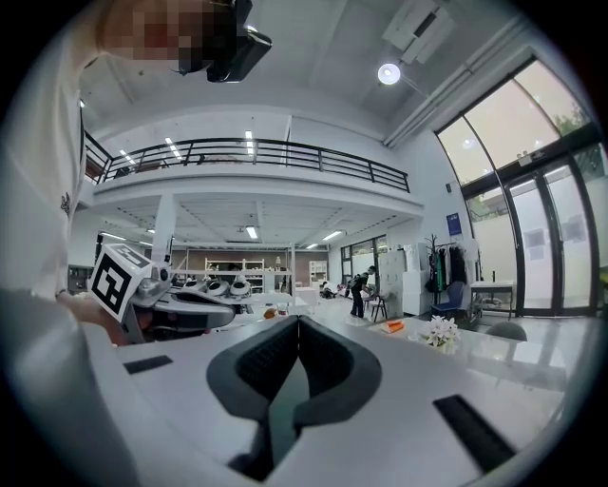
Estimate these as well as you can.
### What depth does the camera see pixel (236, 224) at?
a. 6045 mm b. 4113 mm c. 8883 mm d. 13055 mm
b

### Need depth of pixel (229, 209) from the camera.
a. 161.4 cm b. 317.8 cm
b

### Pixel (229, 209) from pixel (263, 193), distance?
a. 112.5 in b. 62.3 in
b

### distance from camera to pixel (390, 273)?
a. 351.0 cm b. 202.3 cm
a

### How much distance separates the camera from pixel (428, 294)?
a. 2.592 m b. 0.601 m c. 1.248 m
a

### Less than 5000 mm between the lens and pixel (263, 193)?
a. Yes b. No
a

